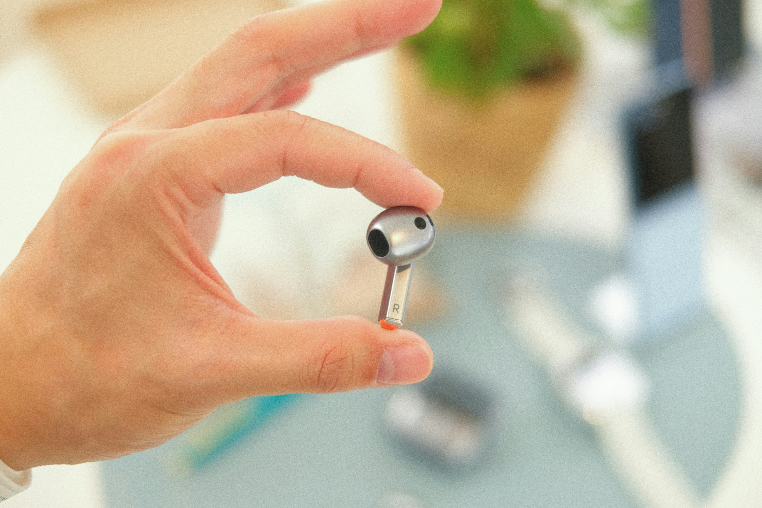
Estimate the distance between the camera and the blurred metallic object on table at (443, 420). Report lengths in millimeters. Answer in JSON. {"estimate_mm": 391}
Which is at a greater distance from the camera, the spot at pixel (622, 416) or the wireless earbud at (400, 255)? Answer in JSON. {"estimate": "spot at pixel (622, 416)"}
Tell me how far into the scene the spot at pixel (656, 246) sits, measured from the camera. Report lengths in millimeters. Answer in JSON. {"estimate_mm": 432}
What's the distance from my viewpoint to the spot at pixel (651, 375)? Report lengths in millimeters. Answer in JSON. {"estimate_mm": 429}
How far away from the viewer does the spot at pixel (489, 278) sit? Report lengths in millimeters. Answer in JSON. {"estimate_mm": 469}
